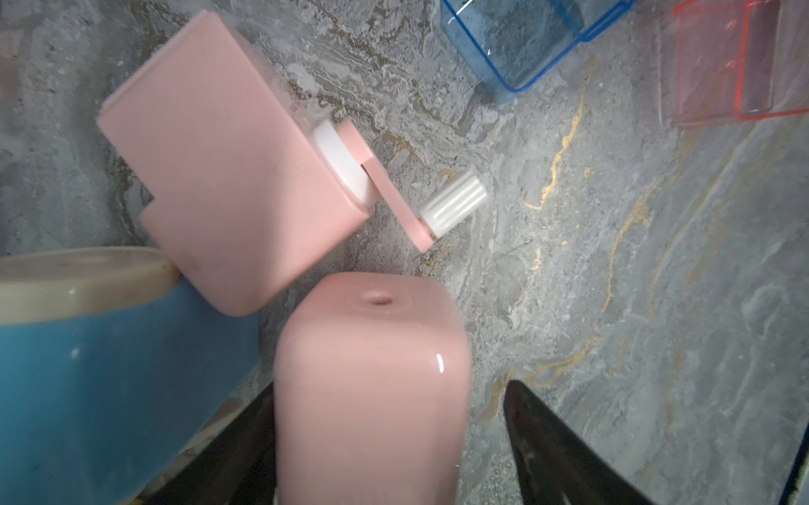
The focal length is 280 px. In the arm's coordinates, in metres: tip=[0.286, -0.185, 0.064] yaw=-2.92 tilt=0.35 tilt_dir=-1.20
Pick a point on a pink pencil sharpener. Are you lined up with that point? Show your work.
Pink pencil sharpener: pixel (371, 371)
Where the gripper would land: (399, 398)
Error right in the picture ≈ -0.005 m
Error up in the picture ≈ 0.022 m
Picture right, in the arm's axes = (cos(yaw), sin(yaw)) = (cos(-2.92), sin(-2.92)) = (-0.976, -0.220)
Picture up, in the arm's axes = (-sin(yaw), cos(yaw)) = (0.220, -0.976)
Move = error right × picture right + error up × picture up = -0.005 × (-0.976, -0.220) + 0.022 × (0.220, -0.976) = (0.010, -0.020) m
Target = tip + move = (0.286, -0.185) + (0.010, -0.020) = (0.296, -0.205) m
Distance to move = √(0.010² + (-0.020)²) = 0.022 m
Lined up (within 0.02 m)? 0.022 ≥ 0.02, so no
